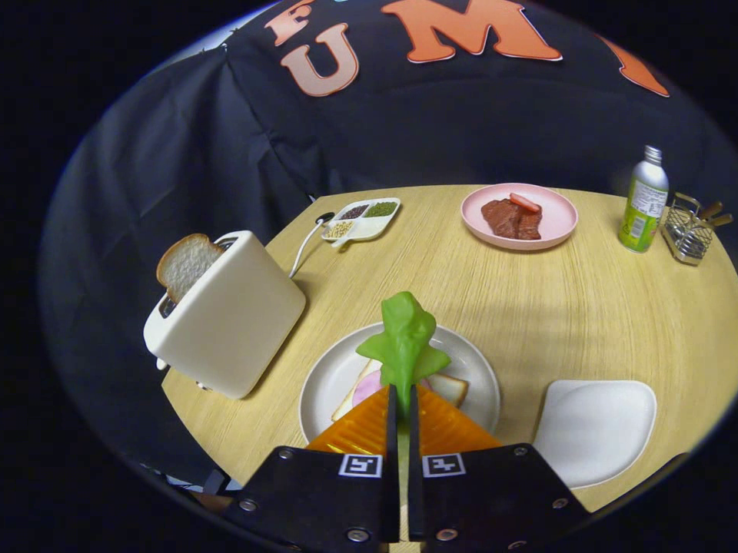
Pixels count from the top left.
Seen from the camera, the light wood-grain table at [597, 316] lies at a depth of 19.6 cm.
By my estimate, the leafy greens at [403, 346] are 14.4 cm from the camera.
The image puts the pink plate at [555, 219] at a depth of 32.7 cm.
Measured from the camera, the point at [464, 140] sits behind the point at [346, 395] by 27.0 cm.
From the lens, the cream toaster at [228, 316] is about 27.2 cm away.
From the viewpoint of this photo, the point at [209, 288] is 24.8 cm away.
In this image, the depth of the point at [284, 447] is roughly 6.6 cm.
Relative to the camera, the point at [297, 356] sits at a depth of 33.0 cm.
